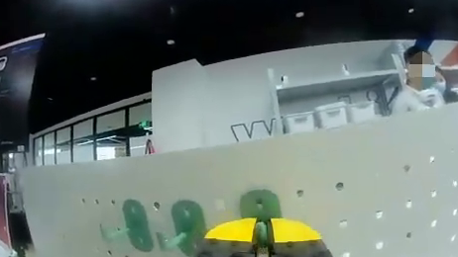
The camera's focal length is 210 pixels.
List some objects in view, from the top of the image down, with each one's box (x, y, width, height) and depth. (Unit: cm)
- white shelf: [277, 69, 122, 33]; 221.9 cm
- white storage bin: [315, 102, 33, 26]; 195.9 cm
- white storage bin: [349, 102, 28, 22]; 197.2 cm
- white storage bin: [284, 112, 32, 21]; 202.7 cm

